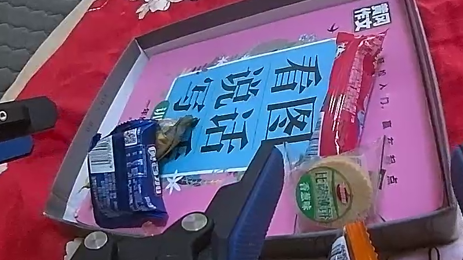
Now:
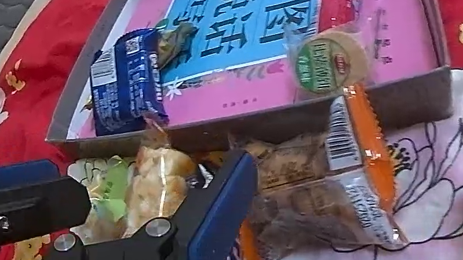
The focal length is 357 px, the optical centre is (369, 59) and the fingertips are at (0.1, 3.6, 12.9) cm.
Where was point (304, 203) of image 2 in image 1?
out of view
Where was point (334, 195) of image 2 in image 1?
out of view
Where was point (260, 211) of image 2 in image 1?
out of view
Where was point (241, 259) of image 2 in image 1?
out of view
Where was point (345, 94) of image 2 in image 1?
[347, 233]
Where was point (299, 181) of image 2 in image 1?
out of view
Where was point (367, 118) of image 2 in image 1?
[368, 258]
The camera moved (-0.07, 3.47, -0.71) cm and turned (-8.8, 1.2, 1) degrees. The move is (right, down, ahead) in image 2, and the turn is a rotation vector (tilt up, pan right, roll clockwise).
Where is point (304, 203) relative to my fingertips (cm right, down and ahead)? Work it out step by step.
In image 1: out of view, so can't triangulate
Depth ≈ 12.3 cm
Right of the camera ≈ -2.4 cm
Down from the camera ≈ 5.4 cm
Offset = (right, down, depth) − fingertips = (-2.4, 5.4, 12.3) − (0.1, 3.6, 12.9) = (-2.5, 1.8, -0.6) cm
Is that point where the fingertips would close? maybe
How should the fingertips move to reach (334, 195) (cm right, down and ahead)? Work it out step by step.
In image 1: out of view, so can't triangulate
Depth ≈ 12.3 cm
Right of the camera ≈ -1.3 cm
Down from the camera ≈ 5.0 cm
Offset = (right, down, depth) − fingertips = (-1.3, 5.0, 12.3) − (0.1, 3.6, 12.9) = (-1.4, 1.4, -0.6) cm
Is that point where the fingertips would close? maybe
